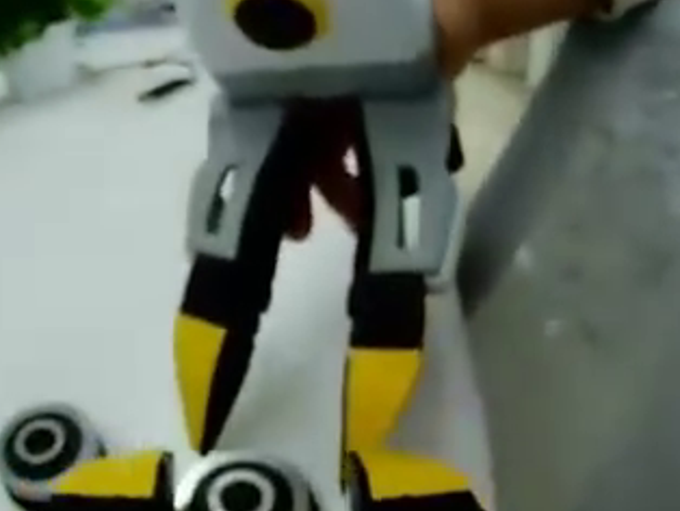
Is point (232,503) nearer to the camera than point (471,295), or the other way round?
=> Point (232,503)
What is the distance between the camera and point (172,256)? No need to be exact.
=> 26 cm
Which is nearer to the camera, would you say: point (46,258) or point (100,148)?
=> Point (46,258)
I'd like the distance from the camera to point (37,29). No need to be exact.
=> 55 cm
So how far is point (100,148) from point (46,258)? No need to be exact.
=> 21 cm
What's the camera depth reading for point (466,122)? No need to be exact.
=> 287 cm
